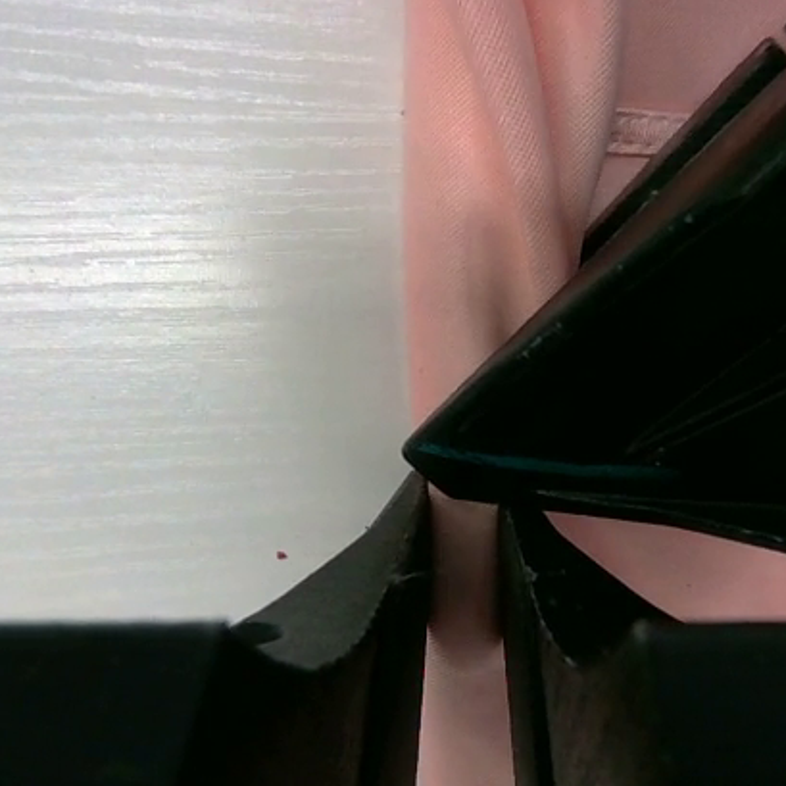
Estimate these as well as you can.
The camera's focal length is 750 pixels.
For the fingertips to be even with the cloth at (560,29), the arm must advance 3.9 cm.
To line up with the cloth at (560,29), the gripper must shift right.
